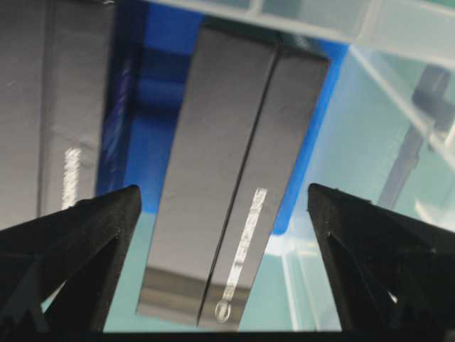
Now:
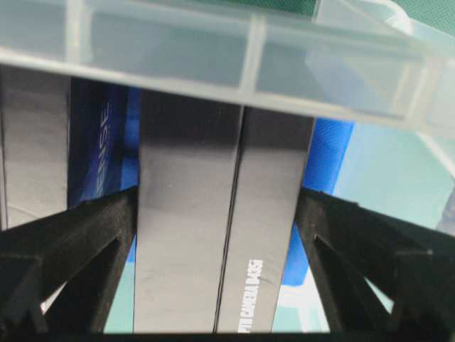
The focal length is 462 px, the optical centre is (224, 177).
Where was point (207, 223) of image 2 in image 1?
[221, 148]
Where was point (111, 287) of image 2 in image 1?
on the gripper
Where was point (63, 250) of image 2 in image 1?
on the gripper
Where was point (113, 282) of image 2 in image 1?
on the gripper
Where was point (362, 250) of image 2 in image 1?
on the gripper
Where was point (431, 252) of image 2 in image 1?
on the gripper
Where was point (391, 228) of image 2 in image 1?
on the gripper
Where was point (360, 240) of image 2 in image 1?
on the gripper
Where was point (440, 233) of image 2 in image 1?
on the gripper
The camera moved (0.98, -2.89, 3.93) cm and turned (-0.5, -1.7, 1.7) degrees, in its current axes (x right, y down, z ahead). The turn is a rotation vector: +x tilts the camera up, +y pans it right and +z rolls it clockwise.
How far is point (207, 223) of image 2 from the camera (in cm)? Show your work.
Match in image 1: (221, 148)
Lens distortion: small
Without the rotation = (221, 148) rotated by (0.5, 1.7, -1.7) degrees = (234, 144)
Shift in y = 144 − 223 = -79 px
Pixels from centre = 144 − 177 = -33 px
Depth = (focal length × move down − pixels from centre × move ahead) / shift = (462 × (-2.89) − (-33) × 3.93) / (-79) = (-1335.18 − (-129.69)) / (-79) = -1205.49 / (-79) = 15.3 cm
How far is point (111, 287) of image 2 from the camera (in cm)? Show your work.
Match in image 1: it moves with the camera, so can't triangulate
Depth ≈ 13.5 cm
